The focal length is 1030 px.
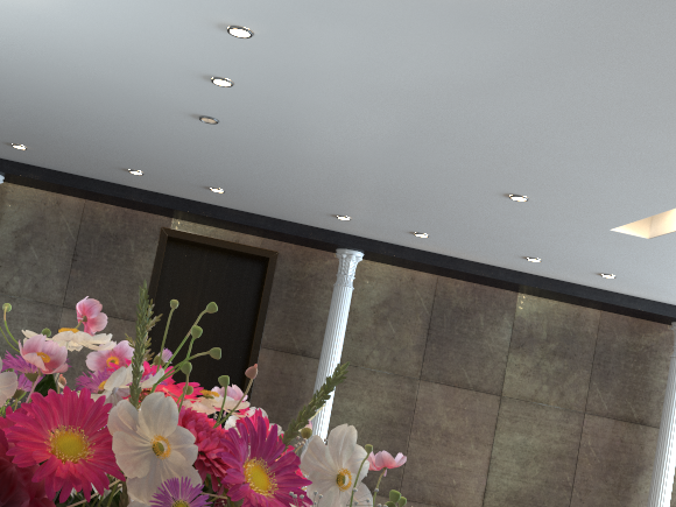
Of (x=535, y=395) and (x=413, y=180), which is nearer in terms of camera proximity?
(x=413, y=180)

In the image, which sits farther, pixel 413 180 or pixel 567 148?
pixel 413 180

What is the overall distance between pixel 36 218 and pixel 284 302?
6.99ft

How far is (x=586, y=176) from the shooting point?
18.4 ft

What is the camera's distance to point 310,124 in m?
5.53

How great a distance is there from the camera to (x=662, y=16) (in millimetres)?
3644

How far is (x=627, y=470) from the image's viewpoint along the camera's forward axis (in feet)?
29.4

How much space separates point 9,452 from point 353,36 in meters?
3.84

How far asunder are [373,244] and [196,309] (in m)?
1.59

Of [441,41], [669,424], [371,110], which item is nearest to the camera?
[441,41]

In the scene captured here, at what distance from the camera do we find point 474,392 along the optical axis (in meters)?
8.78

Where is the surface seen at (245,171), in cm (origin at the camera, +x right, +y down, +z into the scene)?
(-61, -54, 683)

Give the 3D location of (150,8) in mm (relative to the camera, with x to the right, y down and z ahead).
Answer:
(-778, -1015, 4310)

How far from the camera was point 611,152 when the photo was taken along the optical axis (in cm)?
515

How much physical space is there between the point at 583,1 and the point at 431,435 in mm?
5547

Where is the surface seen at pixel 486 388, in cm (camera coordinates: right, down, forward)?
(125, 114, 880)

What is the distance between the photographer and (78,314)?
0.84 metres

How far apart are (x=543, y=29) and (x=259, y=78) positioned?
60.4 inches

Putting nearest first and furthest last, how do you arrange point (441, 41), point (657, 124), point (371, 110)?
point (441, 41), point (657, 124), point (371, 110)

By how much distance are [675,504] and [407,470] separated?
2.38m

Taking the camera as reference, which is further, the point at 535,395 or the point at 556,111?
the point at 535,395

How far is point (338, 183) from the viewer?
670 cm

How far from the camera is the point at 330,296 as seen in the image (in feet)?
28.3
